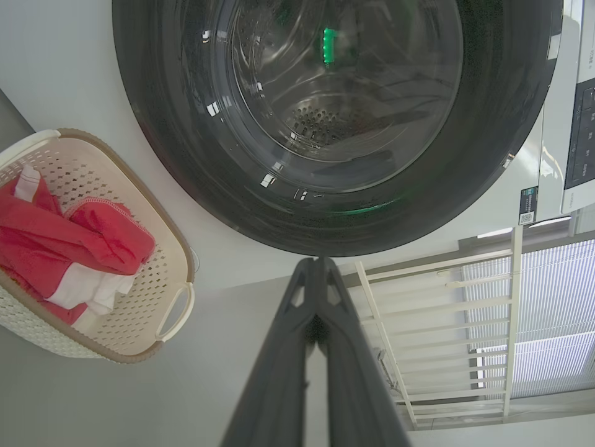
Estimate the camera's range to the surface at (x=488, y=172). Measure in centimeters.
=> ~34.4 centimeters
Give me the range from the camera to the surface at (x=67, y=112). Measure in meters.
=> ~0.418 meters
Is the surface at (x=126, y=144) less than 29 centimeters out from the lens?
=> no
